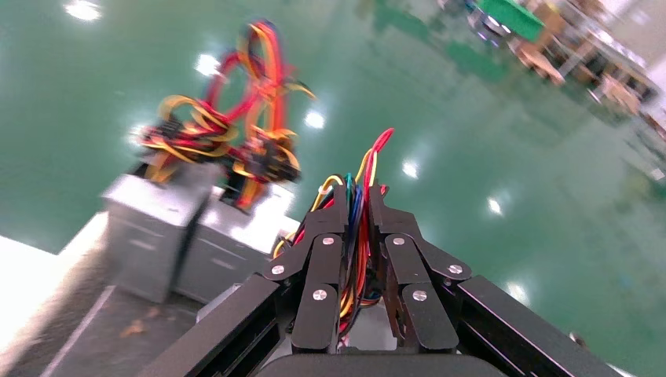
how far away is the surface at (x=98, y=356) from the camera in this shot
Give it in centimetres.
Maybe 33.7 centimetres.
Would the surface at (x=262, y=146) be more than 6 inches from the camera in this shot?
Yes
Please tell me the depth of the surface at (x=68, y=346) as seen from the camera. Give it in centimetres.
About 33.2 centimetres from the camera.
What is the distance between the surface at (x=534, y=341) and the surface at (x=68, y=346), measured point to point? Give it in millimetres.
About 417 millimetres.
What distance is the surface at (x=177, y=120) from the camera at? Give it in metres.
That's 0.324 metres.
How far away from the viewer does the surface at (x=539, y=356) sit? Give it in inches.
About 2.9 inches.
